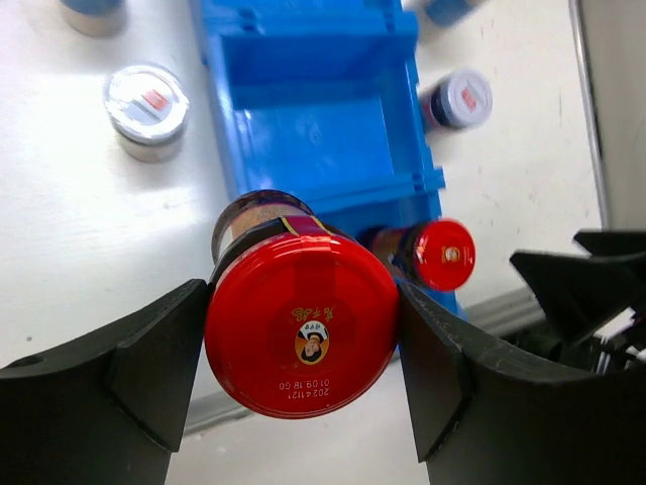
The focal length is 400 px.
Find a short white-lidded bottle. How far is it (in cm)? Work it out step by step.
Location: (144, 98)
Opposite edges: (115, 127), (185, 95)
Apparent size = sqrt((185 - 115)^2 + (127 - 95)^2) = 77 px
True size ≈ 5.9 cm
Depth = focal length * true size / apparent size = 400 * 5.9 / 77 = 30.6 cm
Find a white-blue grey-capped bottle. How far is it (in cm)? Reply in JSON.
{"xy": [449, 17], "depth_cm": 45.4}
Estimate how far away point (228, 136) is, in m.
0.313
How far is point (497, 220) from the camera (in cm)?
55.8
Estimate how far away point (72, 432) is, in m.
0.067
